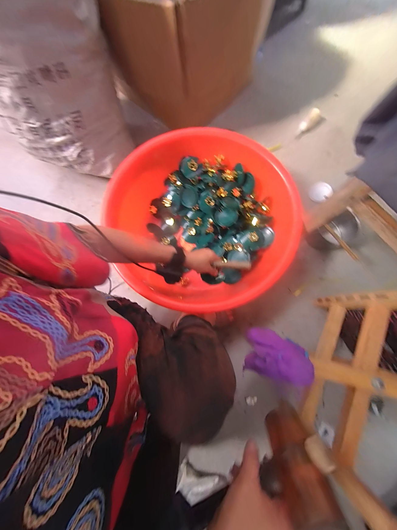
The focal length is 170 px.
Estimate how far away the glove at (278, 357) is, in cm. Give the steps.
Edges: (246, 355), (313, 379)
Real size ≈ 14.4 cm
Size in the image = √((313 - 246)² + (379 - 355)²) = 71 px
Distance = focal length · real size / size in the image = 170 · 14.4 / 71 = 34.5 cm
